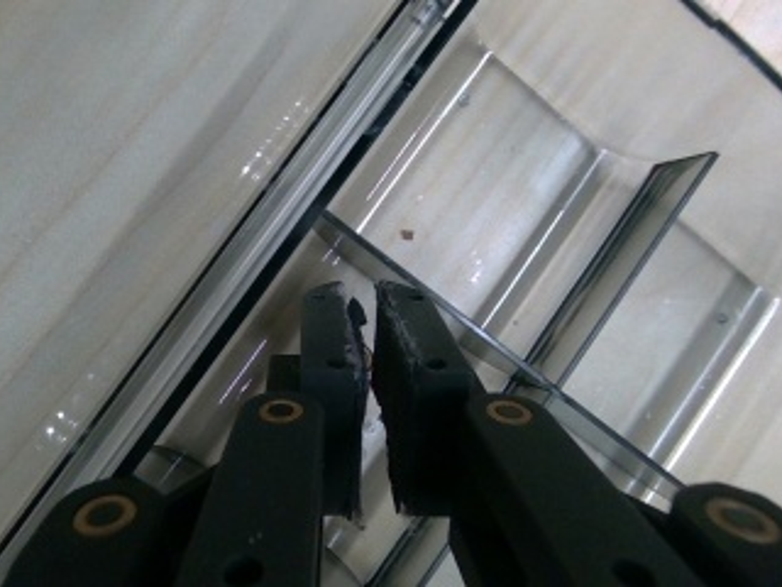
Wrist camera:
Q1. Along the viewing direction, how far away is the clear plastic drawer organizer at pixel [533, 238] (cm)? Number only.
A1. 13.2

